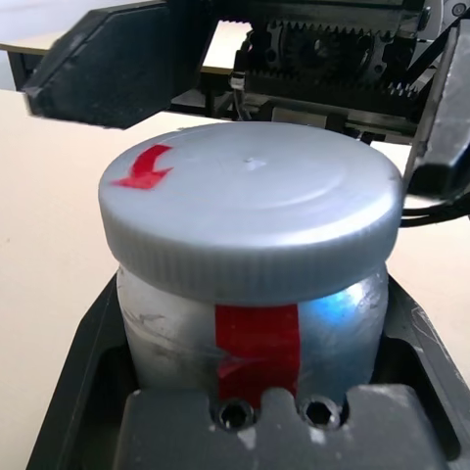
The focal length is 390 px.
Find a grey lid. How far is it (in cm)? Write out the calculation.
Pixel: (268, 212)
Opposite edges: (102, 213), (400, 213)
Apparent size = 400 - 102 = 298 px
Physical size ≈ 6.0 cm
Distance = focal length * physical size / apparent size = 390 * 6.0 / 298 = 7.9 cm
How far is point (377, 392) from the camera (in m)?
0.069
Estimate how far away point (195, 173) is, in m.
0.088
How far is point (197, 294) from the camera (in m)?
0.071
